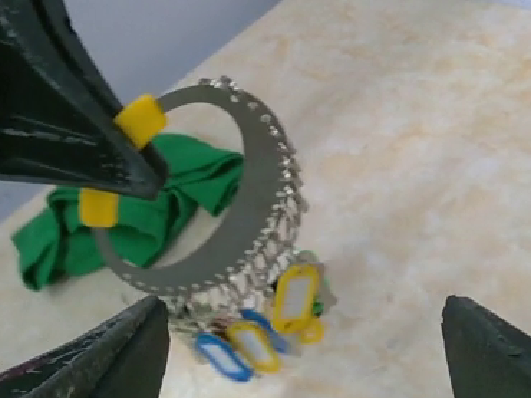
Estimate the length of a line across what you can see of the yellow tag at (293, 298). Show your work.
Real size ≈ 2.2 cm
Edges: (274, 296), (313, 301)
Size in pixels = √((313 - 274)² + (301 - 296)²) = 39 px
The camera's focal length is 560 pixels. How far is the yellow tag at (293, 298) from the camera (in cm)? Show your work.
Depth = focal length · real size / size in pixels = 560 · 2.2 / 39 = 31.6 cm
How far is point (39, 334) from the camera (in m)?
0.527
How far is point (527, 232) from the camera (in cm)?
42.4
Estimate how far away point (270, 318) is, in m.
0.315
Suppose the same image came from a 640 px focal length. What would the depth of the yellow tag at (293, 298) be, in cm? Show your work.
Depth = focal length · real size / size in pixels = 640 · 2.2 / 39 = 36.1 cm
